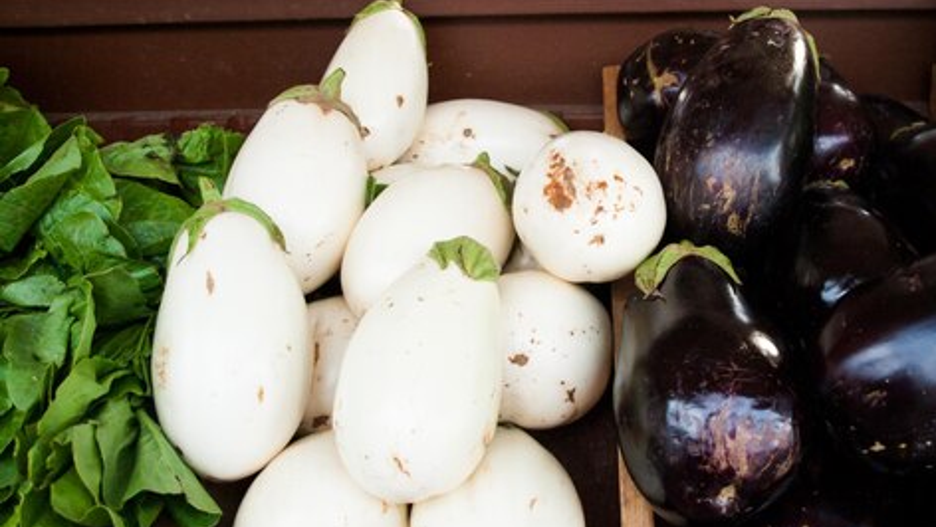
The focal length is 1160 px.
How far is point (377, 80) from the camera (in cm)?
83.9
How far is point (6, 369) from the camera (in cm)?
66.0
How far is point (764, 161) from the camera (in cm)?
71.7
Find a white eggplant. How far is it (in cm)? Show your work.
Pixel: (231, 343)
Edge pixels: (229, 201), (229, 480)
Apparent size = 480 - 201 = 279 px
Physical size ≈ 15.9 cm
Distance = focal length * physical size / apparent size = 1160 * 15.9 / 279 = 66.1 cm
